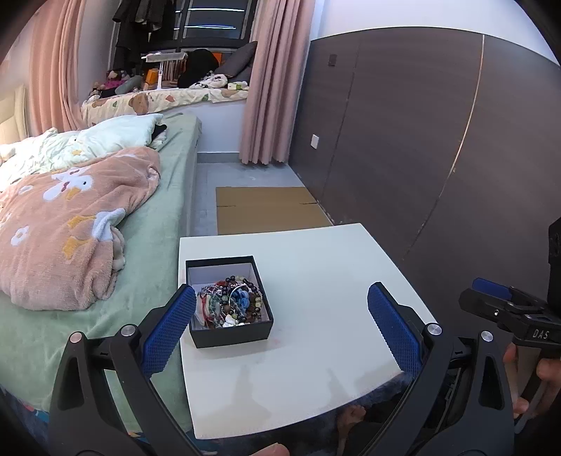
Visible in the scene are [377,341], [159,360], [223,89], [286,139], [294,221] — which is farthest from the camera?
[286,139]

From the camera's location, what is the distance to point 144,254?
1.171ft

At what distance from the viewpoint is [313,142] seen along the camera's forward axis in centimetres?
149.5

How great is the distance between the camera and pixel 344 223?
1.208m

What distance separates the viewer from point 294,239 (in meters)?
0.467

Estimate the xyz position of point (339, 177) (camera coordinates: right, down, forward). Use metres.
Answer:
(0.349, -0.279, 1.222)

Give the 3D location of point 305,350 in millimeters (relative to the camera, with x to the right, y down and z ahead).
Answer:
(36, 181, 272)

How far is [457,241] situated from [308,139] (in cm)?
130.2

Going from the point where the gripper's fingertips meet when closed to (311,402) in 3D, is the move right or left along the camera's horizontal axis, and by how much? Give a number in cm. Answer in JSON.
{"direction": "right", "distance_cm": 4.0}

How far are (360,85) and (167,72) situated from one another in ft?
6.517

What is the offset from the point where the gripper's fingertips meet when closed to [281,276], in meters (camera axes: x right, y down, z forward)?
(0.002, 0.058, 0.251)

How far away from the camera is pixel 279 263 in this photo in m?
0.404

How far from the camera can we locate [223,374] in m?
0.224

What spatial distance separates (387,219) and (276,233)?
64.0 centimetres

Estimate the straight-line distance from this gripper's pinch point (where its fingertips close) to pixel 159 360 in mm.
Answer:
85

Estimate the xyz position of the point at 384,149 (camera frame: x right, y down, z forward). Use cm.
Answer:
(47.4, -34.0, 85.7)

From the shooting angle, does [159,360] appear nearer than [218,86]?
Yes

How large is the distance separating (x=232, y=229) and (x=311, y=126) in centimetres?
95.8

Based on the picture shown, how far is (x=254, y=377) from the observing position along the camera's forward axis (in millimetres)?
228

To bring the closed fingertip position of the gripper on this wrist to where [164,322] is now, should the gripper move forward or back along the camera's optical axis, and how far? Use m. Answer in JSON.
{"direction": "back", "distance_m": 0.057}

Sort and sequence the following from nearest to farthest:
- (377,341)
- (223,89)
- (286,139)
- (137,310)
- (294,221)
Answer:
(137,310) < (377,341) < (294,221) < (223,89) < (286,139)

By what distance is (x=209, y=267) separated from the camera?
1.032 ft

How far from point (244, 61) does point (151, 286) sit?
195.7 cm

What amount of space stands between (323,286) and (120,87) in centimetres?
246.7

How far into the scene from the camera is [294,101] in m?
1.540

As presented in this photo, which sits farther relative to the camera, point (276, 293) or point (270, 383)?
point (276, 293)

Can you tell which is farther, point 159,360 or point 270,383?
point 270,383
